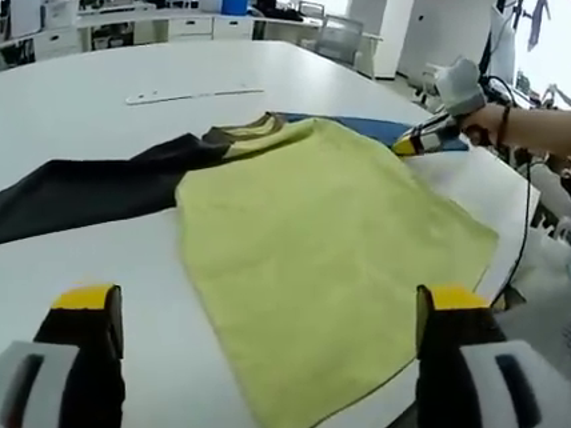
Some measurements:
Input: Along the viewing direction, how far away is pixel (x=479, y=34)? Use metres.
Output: 3.026 m.
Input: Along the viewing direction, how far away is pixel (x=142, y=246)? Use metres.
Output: 0.234 m.
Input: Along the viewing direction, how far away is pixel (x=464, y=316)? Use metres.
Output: 0.083 m.
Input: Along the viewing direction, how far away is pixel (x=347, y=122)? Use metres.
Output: 0.508 m.
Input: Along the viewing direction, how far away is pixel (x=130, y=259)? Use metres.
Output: 0.221 m.
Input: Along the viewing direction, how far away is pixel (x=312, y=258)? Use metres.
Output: 0.262 m.
